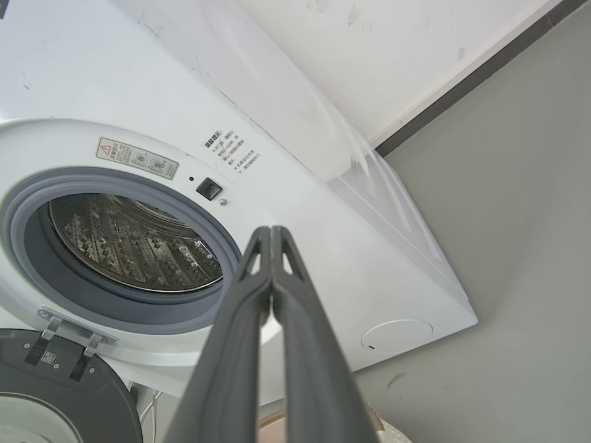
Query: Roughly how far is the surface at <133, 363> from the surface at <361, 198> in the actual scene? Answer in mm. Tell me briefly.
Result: About 532 millimetres.
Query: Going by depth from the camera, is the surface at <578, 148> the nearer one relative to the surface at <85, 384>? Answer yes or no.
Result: No.
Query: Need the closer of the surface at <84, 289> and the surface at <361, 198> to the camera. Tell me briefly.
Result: Looks like the surface at <361, 198>.
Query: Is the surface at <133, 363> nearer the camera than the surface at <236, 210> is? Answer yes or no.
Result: No.
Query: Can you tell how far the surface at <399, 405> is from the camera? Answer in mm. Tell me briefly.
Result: Around 534 millimetres.
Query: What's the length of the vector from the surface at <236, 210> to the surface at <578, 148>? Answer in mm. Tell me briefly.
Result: About 621 millimetres.
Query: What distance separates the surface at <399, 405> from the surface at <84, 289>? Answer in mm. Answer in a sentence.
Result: I get 584 millimetres.
